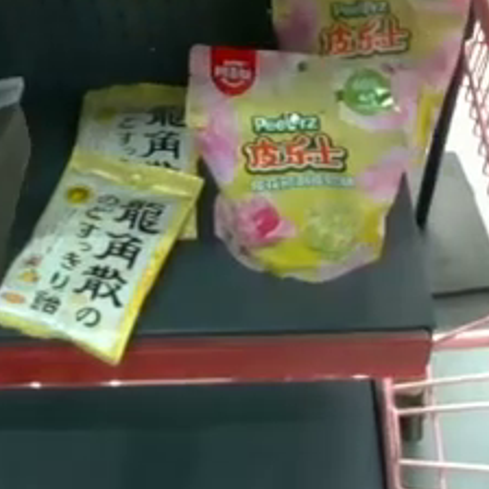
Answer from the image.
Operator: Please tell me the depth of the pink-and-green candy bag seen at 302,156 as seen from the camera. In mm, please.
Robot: 556
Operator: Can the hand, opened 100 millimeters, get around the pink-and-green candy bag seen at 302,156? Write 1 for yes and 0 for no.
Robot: 0
